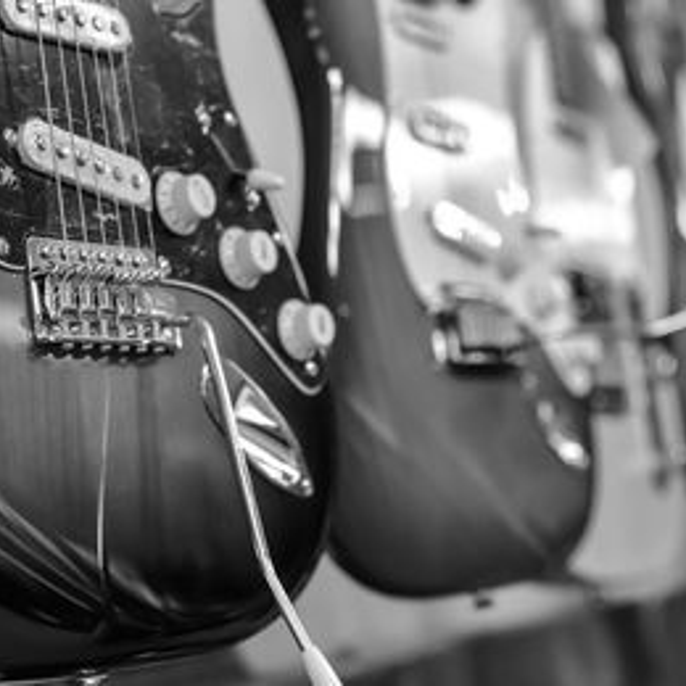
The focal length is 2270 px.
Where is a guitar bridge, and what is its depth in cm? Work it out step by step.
Position in the image: (98, 299)
Opposite edges: (27, 275), (183, 325)
Span in pixels = √((183 - 27)² + (325 - 275)²) = 164 px
True span ≈ 7.5 cm
Distance = focal length · true span / span in pixels = 2270 · 7.5 / 164 = 103.8 cm
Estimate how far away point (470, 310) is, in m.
1.322
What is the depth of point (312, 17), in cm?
132.9
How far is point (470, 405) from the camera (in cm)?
132.2
